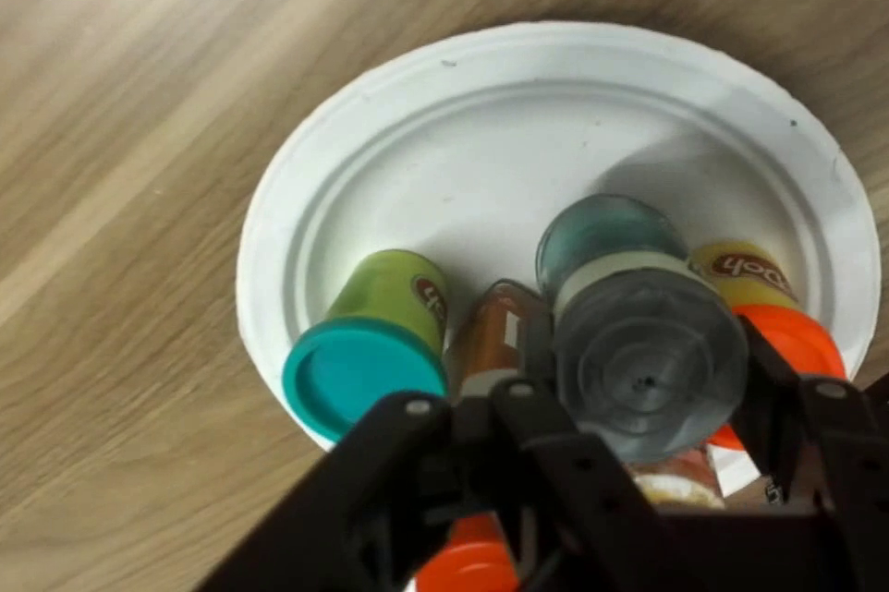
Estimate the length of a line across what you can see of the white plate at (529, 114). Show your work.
Actual size: about 19.2 cm
Edge pixels: (243, 231), (860, 186)
Size in pixels = sqrt((860 - 243)^2 + (231 - 186)^2) = 619 px
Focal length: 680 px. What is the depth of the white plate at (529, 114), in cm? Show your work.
Depth = focal length * actual size / size in pixels = 680 * 19.2 / 619 = 21.1 cm
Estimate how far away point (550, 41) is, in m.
0.18
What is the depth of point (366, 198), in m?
0.23
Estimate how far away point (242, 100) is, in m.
0.22
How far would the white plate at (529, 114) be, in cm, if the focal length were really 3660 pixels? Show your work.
Depth = focal length * actual size / size in pixels = 3660 * 19.2 / 619 = 113.5 cm
